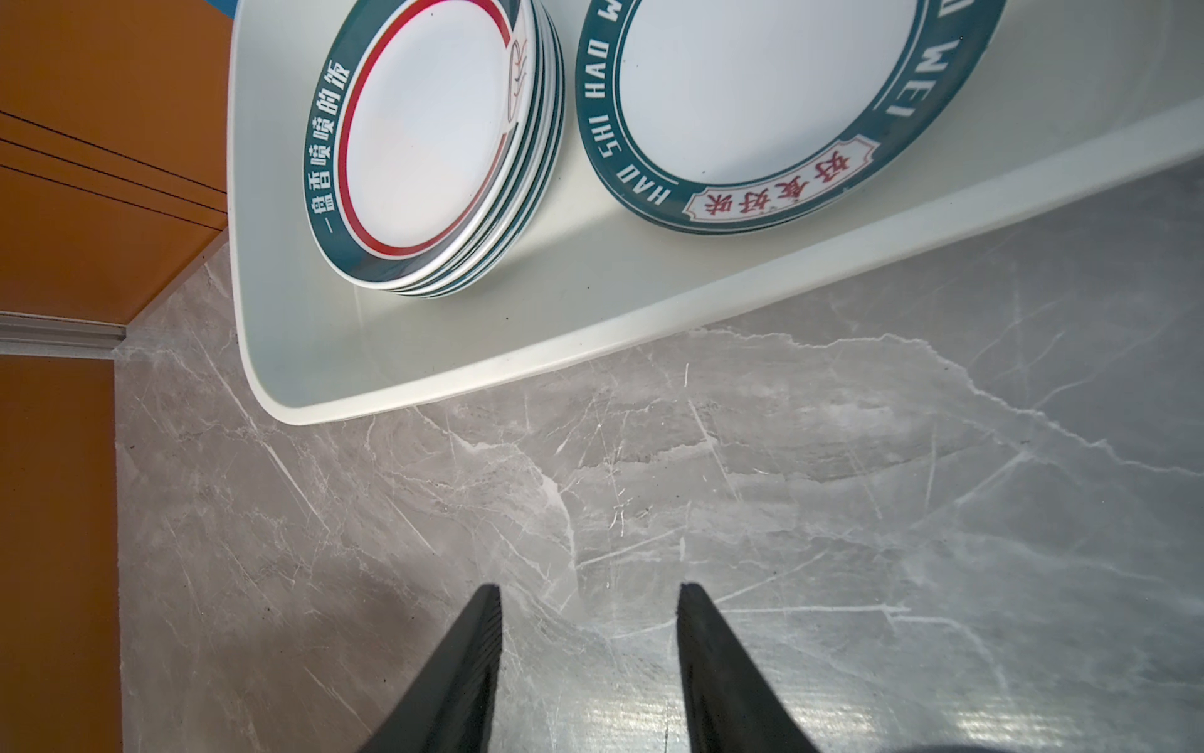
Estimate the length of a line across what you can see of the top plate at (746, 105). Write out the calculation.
Physical span ~ 15.8 cm
Opposite edges: (577, 116), (935, 116)
Span in the image = 935 - 577 = 358 px
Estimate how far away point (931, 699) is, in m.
0.168
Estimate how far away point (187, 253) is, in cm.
56.0
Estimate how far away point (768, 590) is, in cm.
19.8
